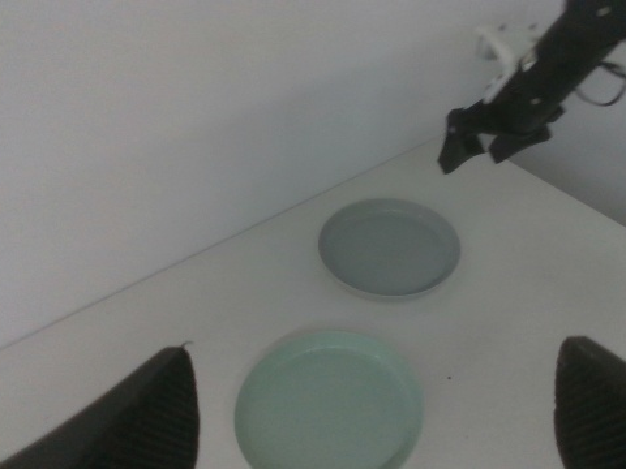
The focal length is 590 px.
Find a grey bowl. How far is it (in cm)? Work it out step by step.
Location: (389, 248)
Opposite edges: (318, 247), (459, 247)
Span in the image = 459 - 318 = 141 px
Physical span ≈ 18.2 cm
Depth = focal length × physical span / span in the image = 590 × 18.2 / 141 = 76.2 cm
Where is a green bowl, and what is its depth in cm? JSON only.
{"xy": [327, 403], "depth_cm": 60.9}
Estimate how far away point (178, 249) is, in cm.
74.9
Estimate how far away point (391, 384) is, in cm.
62.4
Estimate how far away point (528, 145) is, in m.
0.59
